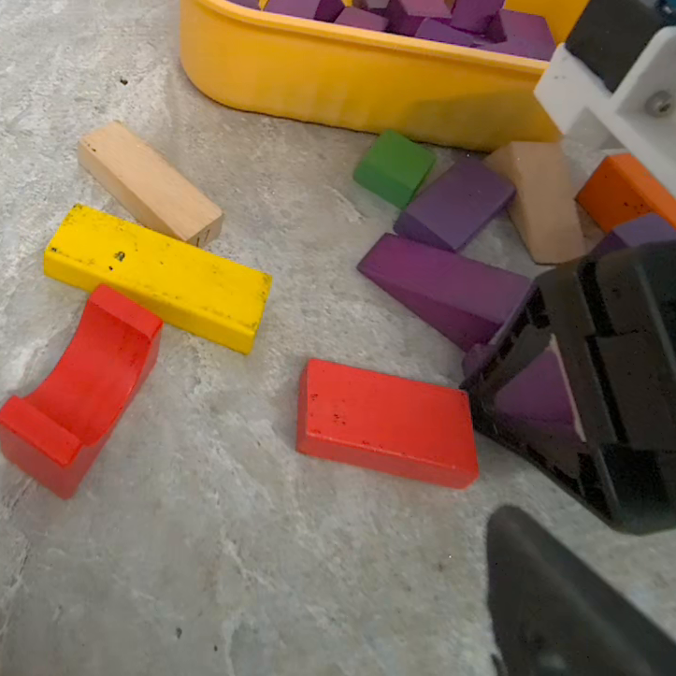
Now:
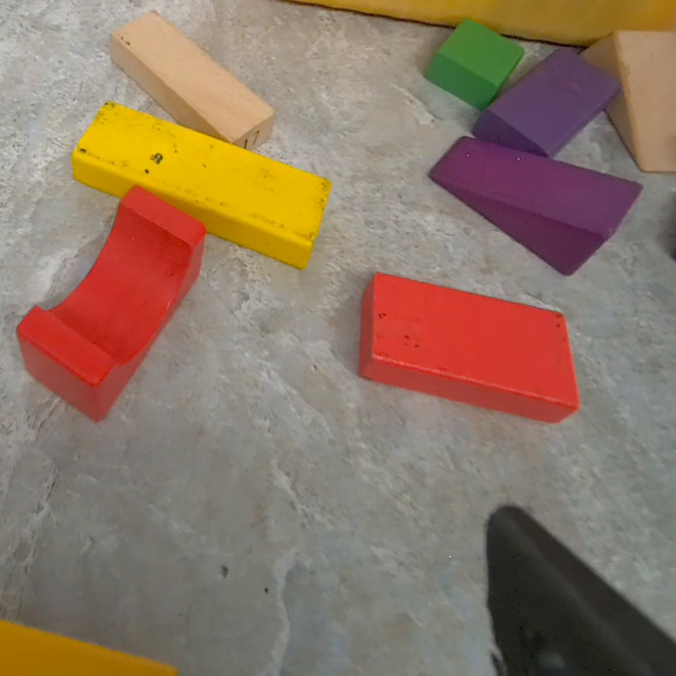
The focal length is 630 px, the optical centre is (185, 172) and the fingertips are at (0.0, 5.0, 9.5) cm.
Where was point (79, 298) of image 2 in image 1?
[49, 385]
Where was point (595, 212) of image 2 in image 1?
[493, 302]
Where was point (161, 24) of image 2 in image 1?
[123, 132]
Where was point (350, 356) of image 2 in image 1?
[288, 433]
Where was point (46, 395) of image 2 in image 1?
[19, 475]
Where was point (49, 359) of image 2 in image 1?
[22, 442]
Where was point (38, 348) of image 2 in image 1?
[13, 432]
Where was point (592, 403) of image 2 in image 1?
[492, 470]
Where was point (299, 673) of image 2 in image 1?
out of view
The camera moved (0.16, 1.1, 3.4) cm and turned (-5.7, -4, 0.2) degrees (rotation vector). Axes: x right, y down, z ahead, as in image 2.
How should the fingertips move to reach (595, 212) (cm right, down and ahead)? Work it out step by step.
Match in image 1: (493, 302)
Lens distortion: small
Without the rotation = (493, 302) rotated by (5.7, 4, -0.2) degrees = (544, 240)
Parallax in x = 544 - 595 = -51 px
Pixels from centre = 544 - 185 = 359 px
Depth = (focal length · move right - pixels from centre · move ahead) / parallax = (630 · 0.16 - 359 · 3.4) / (-51) = (100.8 - 1220.6) / (-51) = -1119.8 / (-51) = 22.0 cm
Right of the camera = (x - centre x) · depth / focal length = (595 - 185) · 22.0 / 630 = 14.3 cm
Down from the camera = (y - centre y) · depth / focal length = (212 - 172) · 22.0 / 630 = 1.4 cm
Offset = (right, down, depth) - fingertips = (14.3, 1.4, 22.0) - (0.0, 5.0, 9.5) = (14.3, -3.6, 12.5) cm
Between the fingers? no
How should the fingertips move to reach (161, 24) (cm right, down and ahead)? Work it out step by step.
Match in image 1: (123, 132)
Lens distortion: small, but non-square pixels can throw off triangulation
Depth ≈ 26.9 cm
Right of the camera ≈ -1.0 cm
Down from the camera ≈ -5.9 cm
Offset = (right, down, depth) - fingertips = (-1.0, -5.9, 26.9) - (0.0, 5.0, 9.5) = (-1.0, -10.9, 17.4) cm
Between the fingers? no
